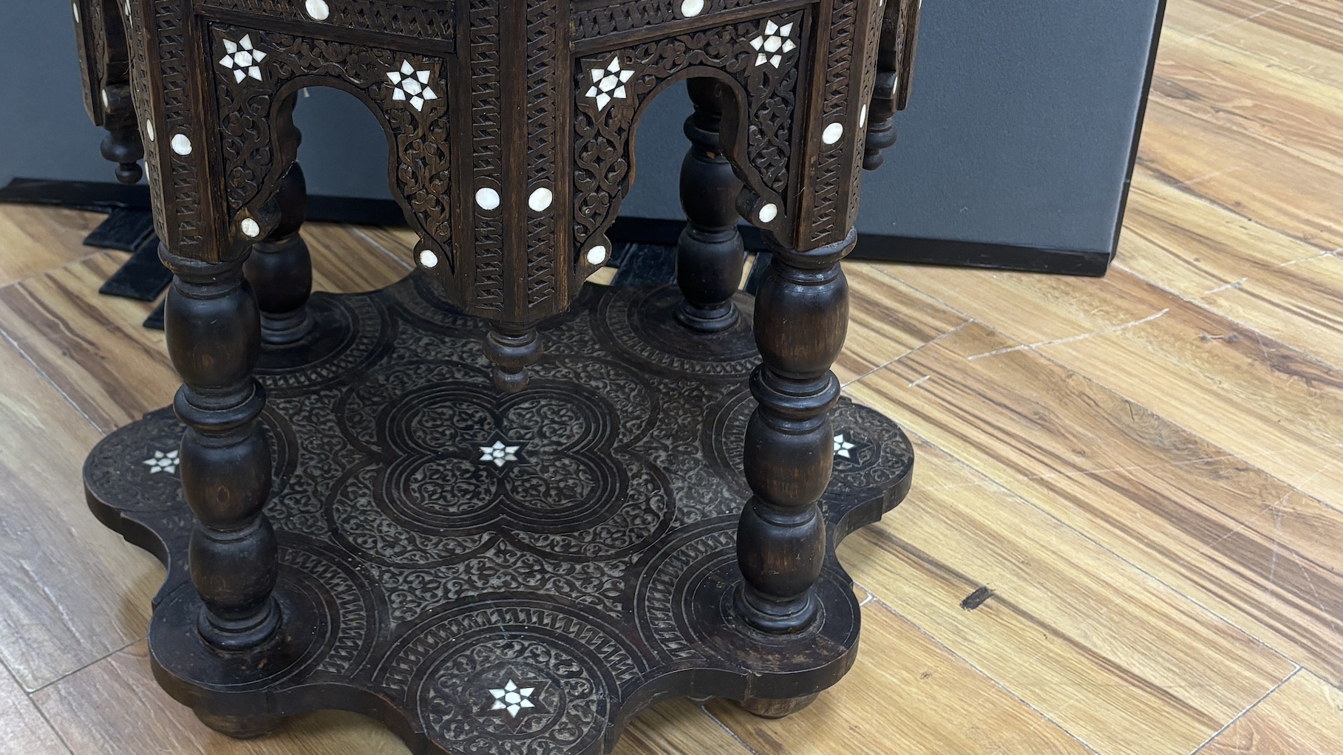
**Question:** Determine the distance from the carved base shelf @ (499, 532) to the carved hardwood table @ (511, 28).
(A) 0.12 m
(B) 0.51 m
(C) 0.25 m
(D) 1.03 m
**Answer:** (B) 0.51 m

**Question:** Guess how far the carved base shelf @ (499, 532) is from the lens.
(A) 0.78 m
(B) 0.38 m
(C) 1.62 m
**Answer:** (C) 1.62 m

